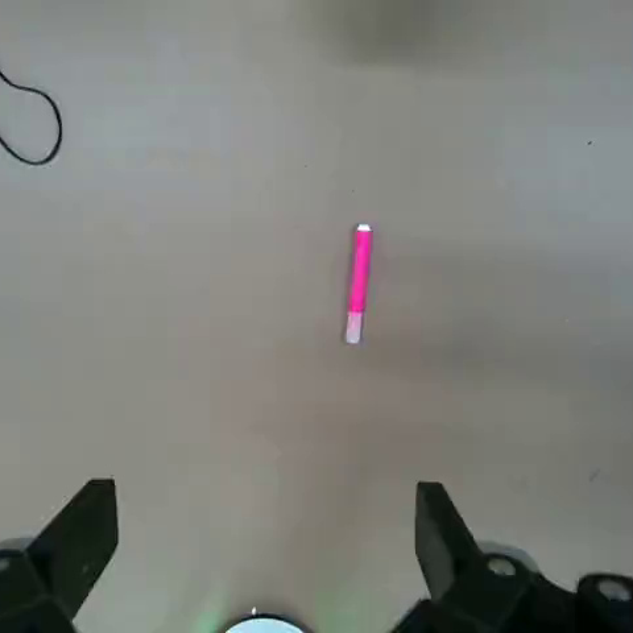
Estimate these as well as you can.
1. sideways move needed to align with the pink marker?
It's 6.9 cm right.
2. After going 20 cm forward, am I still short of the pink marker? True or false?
true
